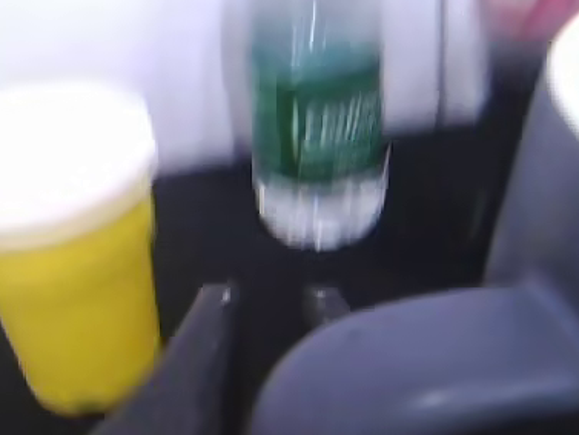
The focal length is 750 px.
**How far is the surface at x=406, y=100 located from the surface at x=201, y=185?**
approximately 11.4 cm

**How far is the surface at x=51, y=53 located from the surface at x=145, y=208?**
approximately 13.8 cm

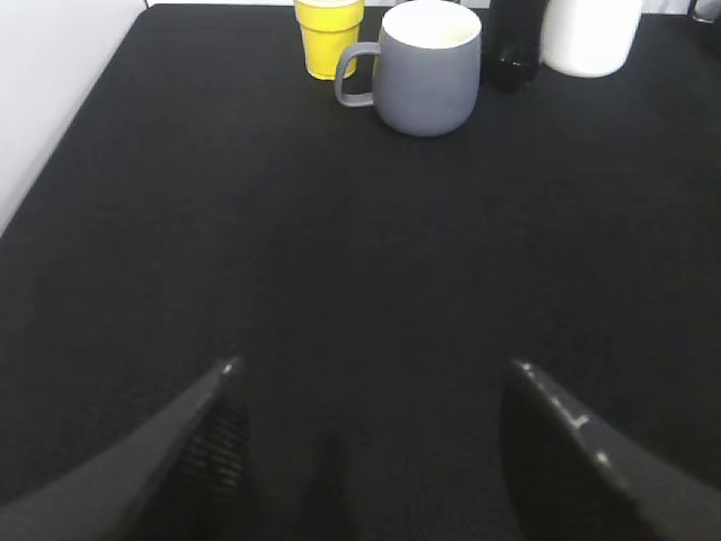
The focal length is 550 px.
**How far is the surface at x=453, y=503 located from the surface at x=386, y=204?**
approximately 21.0 cm

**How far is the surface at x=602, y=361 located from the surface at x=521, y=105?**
approximately 26.2 cm

